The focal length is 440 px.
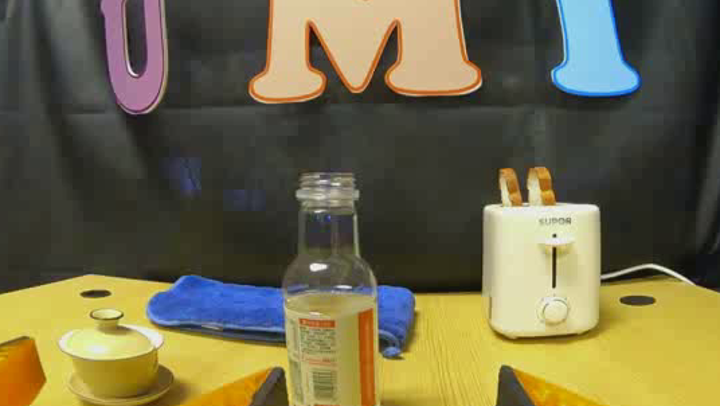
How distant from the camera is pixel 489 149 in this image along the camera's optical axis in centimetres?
68.5

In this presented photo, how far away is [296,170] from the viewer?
2.409 feet

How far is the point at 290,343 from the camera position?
0.278 meters

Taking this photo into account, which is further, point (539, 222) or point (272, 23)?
point (272, 23)

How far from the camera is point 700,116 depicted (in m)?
0.588

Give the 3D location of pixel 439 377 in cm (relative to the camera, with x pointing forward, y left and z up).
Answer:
(39.4, -7.7, -19.9)

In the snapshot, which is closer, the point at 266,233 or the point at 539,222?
the point at 539,222

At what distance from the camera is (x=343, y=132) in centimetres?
71.4

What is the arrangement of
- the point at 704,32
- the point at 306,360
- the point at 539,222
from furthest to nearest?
the point at 704,32, the point at 539,222, the point at 306,360

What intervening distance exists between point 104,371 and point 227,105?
1.881ft

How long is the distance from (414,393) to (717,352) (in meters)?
0.332

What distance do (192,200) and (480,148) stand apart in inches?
20.78

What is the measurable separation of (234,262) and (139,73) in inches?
17.92

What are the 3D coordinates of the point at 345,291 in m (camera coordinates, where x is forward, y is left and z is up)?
(0.274, 0.010, -0.065)

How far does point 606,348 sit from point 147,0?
0.956 metres

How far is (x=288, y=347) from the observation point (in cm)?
28.3

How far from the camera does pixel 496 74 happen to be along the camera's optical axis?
26.26 inches

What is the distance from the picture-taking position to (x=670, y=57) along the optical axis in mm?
595

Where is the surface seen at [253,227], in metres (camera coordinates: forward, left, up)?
(0.756, 0.193, -0.051)

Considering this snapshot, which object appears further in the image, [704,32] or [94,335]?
[704,32]

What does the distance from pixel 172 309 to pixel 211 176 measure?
31.1 cm

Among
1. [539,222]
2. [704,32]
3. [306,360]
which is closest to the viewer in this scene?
[306,360]

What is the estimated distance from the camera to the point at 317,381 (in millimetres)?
271
